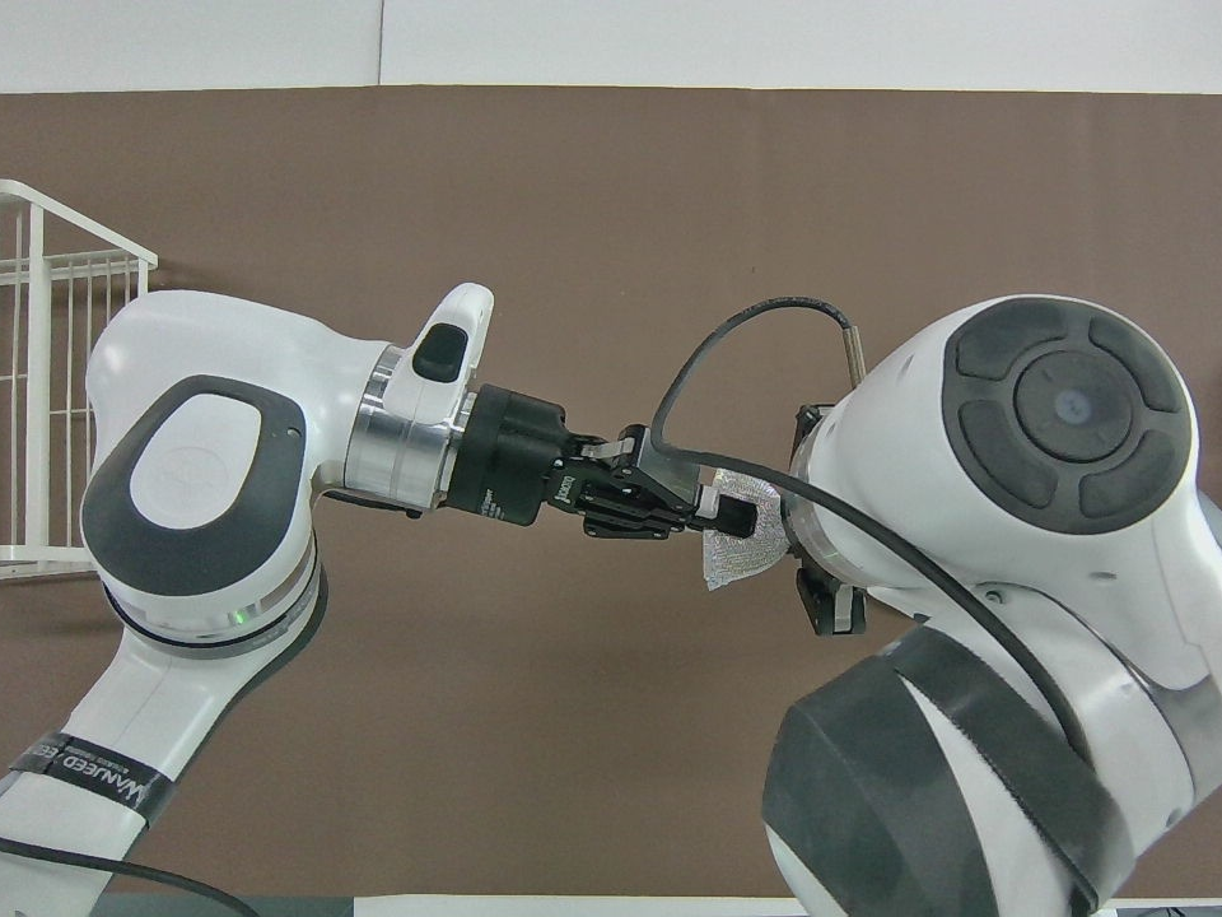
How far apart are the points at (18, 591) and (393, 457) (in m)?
0.658
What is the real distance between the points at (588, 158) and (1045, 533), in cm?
77.6
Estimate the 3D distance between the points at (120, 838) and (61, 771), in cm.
4.4
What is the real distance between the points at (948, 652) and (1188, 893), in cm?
73.0
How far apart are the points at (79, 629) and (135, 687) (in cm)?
50.3
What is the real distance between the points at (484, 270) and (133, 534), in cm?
54.8
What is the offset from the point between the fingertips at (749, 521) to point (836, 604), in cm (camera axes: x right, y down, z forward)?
4.8, 4.1, -6.6
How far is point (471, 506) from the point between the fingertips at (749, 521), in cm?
16.6
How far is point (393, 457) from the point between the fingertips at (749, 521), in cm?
20.9
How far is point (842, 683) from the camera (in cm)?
28.2
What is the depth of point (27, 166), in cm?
89.6
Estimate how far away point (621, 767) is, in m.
0.822
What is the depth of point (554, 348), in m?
0.876
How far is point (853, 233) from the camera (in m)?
0.886
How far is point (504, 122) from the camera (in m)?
0.890
